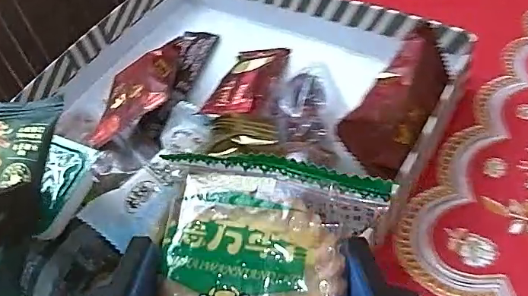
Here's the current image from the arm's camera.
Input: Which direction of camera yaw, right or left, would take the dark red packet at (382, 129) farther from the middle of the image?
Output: left
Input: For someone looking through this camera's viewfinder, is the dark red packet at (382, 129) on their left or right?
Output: right
